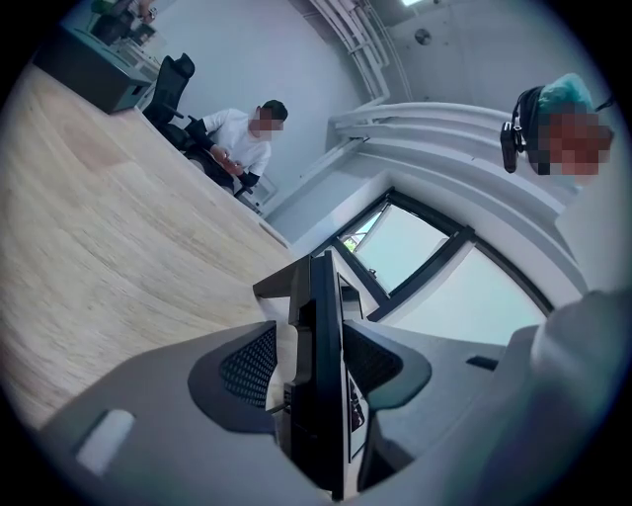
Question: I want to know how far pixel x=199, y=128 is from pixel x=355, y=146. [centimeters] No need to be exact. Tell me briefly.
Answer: The straight-line distance between pixel x=199, y=128 and pixel x=355, y=146 is 176 centimeters.

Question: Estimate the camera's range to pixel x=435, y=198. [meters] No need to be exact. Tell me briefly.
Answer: Pixel x=435, y=198 has a depth from the camera of 1.02 meters.

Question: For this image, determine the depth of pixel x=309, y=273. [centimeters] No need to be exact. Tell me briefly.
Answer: The camera is separated from pixel x=309, y=273 by 13 centimeters.

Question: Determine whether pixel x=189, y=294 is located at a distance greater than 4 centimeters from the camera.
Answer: yes

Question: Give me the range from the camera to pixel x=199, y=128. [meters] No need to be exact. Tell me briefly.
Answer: The camera is separated from pixel x=199, y=128 by 0.65 meters.

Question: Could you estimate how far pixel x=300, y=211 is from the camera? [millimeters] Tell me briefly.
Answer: Pixel x=300, y=211 is at a depth of 1759 millimeters.

